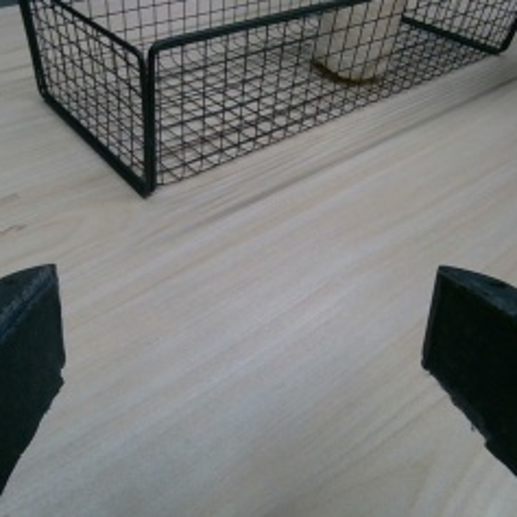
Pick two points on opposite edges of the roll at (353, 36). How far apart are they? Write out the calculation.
True size ≈ 5.6 cm
Endpoints: (320, 28), (394, 46)
Size in the image = √((394 - 320)² + (46 - 28)²) = 76 px
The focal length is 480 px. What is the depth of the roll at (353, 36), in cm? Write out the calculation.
Distance = focal length × true size / size in the image = 480 × 5.6 / 76 = 35.4 cm
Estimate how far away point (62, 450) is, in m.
0.166
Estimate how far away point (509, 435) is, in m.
0.076
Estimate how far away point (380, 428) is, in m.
0.173
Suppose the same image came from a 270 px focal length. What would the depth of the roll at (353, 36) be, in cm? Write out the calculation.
Distance = focal length × true size / size in the image = 270 × 5.6 / 76 = 19.9 cm
